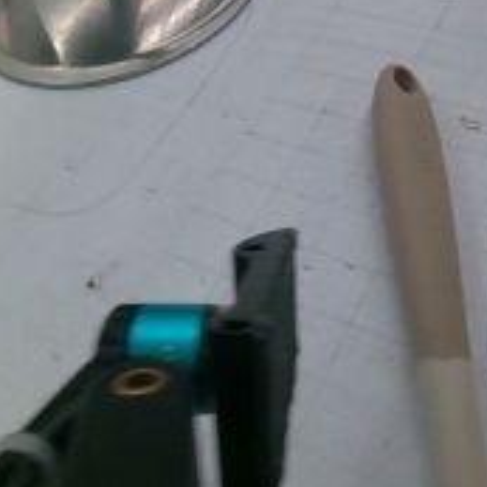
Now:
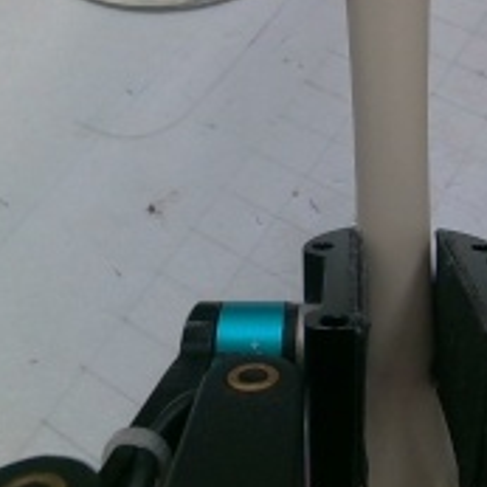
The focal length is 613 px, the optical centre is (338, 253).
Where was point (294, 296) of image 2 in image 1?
hidden
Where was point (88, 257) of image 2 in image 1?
[26, 343]
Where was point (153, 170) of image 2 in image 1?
[92, 243]
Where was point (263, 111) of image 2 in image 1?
[204, 167]
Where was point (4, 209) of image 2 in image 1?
out of view
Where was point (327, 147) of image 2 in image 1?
[272, 195]
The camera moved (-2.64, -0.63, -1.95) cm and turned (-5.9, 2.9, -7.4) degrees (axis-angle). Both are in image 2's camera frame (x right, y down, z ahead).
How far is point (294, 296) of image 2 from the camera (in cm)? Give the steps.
Same point in image 1: hidden, so can't triangulate
Estimated depth: about 20.8 cm
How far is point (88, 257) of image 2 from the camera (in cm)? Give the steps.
Same point in image 1: (26, 343)
Lens distortion: small
Corrected for the turn = (26, 343) rotated by (5.9, -2.9, 7.4) degrees = (-17, 237)
Shift in x = -17 - 88 = -105 px
Pixels from centre = -17 - 338 = -355 px
Depth = (focal length * move right - pixels from centre * move ahead) / shift = (613 * (-2.64) - (-355) * (-1.95)) / (-105) = (-1618.32 - 692.25) / (-105) = -2310.57 / (-105) = 22.0 cm
